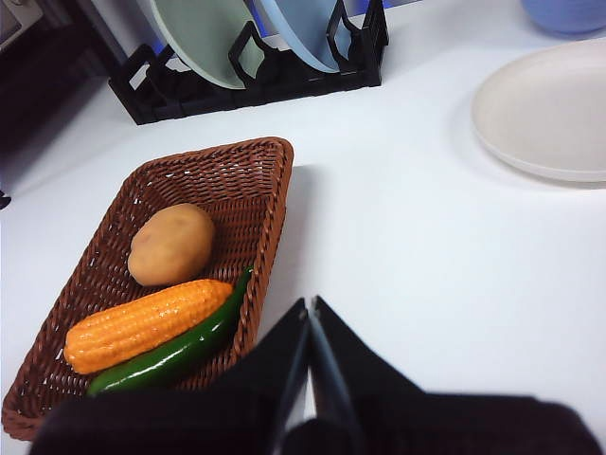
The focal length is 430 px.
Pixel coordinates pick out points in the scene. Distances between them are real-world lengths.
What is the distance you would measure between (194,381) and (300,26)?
1.430 ft

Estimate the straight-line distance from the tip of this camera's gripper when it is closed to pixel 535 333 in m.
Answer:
0.234

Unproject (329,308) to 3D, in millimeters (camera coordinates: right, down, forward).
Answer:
(5, 23, 118)

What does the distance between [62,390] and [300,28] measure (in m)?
0.465

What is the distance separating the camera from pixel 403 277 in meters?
0.357

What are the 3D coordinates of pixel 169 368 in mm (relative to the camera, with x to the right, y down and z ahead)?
(-105, 106, 320)

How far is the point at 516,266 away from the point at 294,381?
0.289 meters

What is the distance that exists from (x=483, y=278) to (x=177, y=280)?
25.0 centimetres

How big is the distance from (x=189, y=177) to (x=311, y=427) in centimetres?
42.3

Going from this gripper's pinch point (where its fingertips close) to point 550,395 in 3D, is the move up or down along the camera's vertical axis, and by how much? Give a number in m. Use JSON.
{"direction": "down", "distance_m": 0.076}

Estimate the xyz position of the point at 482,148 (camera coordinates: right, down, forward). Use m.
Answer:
(0.172, -0.078, 0.428)

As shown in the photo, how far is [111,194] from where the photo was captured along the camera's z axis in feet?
1.931

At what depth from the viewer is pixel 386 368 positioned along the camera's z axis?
0.288ft

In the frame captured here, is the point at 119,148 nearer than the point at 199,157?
No

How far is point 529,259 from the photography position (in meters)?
0.332

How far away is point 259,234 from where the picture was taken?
0.426 m

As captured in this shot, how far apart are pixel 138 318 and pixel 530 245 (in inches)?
12.36

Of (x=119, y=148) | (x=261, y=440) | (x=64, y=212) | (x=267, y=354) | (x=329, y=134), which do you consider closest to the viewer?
(x=261, y=440)

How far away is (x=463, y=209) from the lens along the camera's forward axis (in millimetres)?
385

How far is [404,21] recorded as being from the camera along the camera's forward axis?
2.169ft

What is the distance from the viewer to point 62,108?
0.863 meters

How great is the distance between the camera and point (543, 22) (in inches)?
19.29

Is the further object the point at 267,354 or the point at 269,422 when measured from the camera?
the point at 267,354

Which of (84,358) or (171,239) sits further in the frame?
(171,239)

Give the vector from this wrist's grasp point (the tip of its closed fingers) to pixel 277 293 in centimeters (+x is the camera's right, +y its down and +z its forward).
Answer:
(-3.1, 3.1, 26.3)

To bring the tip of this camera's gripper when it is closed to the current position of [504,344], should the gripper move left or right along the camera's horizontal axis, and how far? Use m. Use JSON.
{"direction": "right", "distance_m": 0.132}

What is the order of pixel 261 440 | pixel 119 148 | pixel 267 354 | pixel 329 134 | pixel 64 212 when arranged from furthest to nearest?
1. pixel 119 148
2. pixel 64 212
3. pixel 329 134
4. pixel 267 354
5. pixel 261 440
